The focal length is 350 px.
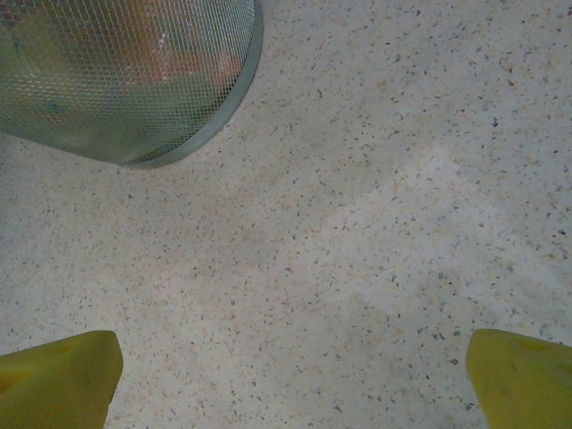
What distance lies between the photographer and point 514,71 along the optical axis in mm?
213

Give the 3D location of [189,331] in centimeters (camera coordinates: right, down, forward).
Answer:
(-7.5, 8.7, 26.8)

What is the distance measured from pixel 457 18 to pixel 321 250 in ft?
0.594

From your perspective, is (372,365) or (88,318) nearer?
(372,365)

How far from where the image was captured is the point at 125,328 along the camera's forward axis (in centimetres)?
29.2

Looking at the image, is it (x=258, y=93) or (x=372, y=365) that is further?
(x=258, y=93)

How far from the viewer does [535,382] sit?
69 millimetres

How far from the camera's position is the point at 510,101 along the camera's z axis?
0.692ft

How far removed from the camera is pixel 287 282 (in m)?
0.245

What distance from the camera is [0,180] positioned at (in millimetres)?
400

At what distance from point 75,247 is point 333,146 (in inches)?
10.35

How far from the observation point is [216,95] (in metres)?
0.276

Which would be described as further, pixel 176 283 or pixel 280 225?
pixel 176 283

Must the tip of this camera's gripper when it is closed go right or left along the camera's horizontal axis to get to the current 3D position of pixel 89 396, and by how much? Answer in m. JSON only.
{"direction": "left", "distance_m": 0.047}

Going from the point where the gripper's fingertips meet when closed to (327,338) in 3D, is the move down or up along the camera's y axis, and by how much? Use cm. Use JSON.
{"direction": "down", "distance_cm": 4.4}

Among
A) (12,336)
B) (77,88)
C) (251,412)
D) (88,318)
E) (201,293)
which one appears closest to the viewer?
(77,88)

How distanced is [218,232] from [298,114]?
110mm

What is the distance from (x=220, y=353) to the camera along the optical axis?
0.255 meters

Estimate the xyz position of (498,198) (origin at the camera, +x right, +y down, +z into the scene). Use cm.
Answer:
(12.4, -1.1, 20.4)

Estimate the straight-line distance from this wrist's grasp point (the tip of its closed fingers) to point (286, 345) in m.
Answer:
0.153

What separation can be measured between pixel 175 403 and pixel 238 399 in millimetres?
55

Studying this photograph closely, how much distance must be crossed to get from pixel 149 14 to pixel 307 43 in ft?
0.398

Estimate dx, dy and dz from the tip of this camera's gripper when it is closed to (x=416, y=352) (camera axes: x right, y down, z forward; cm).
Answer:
(7.5, 4.5, 11.3)

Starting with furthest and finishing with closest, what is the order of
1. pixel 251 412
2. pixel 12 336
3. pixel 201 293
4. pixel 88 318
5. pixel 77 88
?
1. pixel 12 336
2. pixel 88 318
3. pixel 201 293
4. pixel 251 412
5. pixel 77 88

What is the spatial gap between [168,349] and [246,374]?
0.071m

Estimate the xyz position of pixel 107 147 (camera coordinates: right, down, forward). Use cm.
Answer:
(-13.4, -5.3, 26.0)

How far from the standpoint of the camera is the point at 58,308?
32.7 cm
